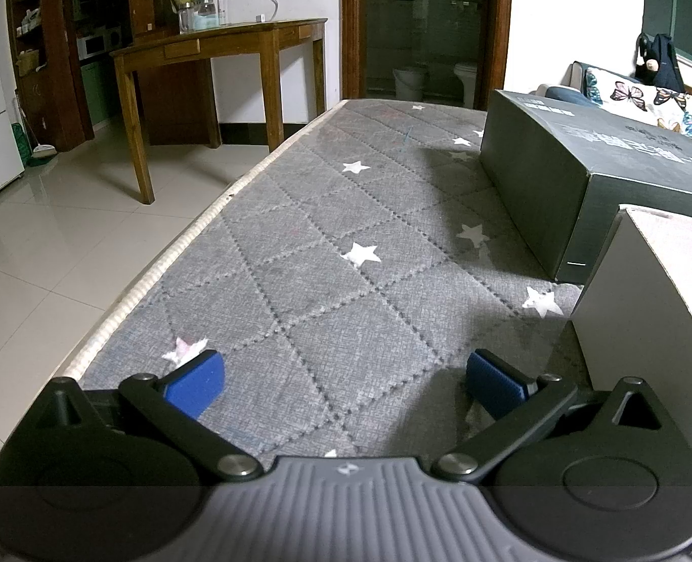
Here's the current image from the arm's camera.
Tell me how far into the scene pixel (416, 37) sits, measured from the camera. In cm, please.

~289.4 cm

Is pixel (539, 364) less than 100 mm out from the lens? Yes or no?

no

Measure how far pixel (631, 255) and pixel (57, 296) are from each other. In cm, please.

~163.2 cm

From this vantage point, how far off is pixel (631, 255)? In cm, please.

~12.6 cm

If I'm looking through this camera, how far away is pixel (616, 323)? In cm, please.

~13.3 cm

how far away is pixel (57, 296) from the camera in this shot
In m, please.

~1.171 m

